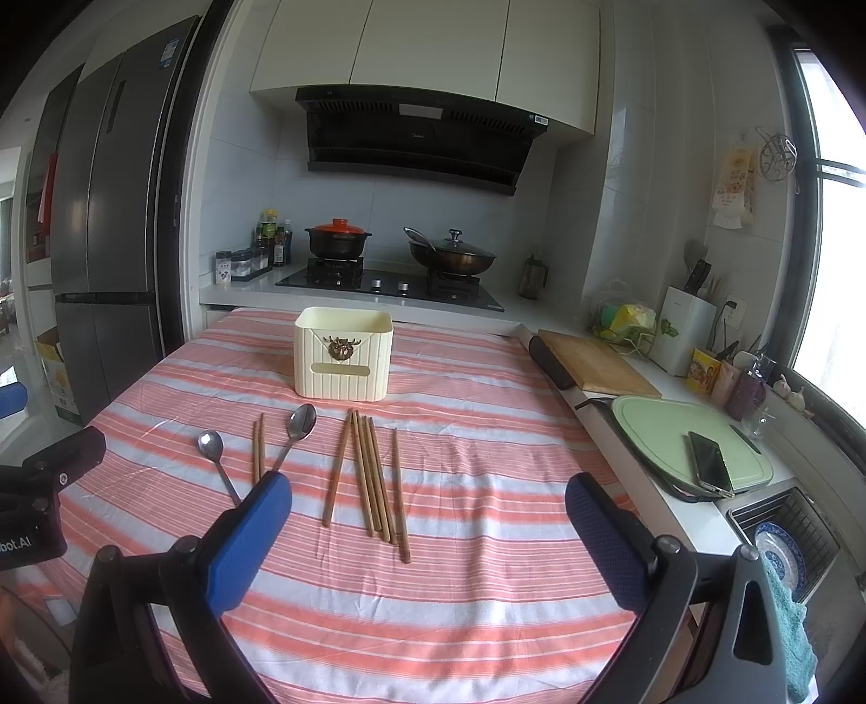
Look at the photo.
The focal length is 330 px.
If you covered the half of the photo that doesn't show the part of the wooden board at <594, 365>, which half would stay visible, left or right?
=> right
If the wooden board at <594, 365> were pushed a little toward the right edge of the frame, would it get farther from the centre?
=> yes
